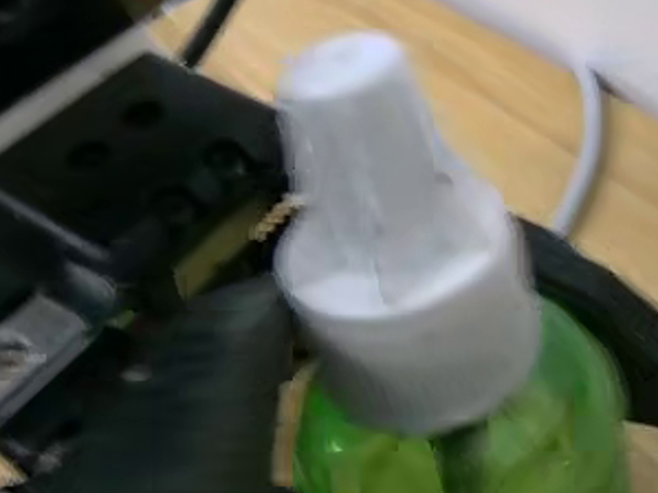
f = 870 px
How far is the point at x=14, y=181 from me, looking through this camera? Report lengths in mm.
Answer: 120
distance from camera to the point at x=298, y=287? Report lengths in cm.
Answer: 9.8
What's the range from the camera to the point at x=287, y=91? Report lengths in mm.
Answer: 88
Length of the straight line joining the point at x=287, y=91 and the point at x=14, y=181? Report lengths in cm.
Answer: 5.0
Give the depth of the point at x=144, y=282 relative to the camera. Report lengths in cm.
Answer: 11.6
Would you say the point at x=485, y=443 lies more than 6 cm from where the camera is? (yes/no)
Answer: Yes.
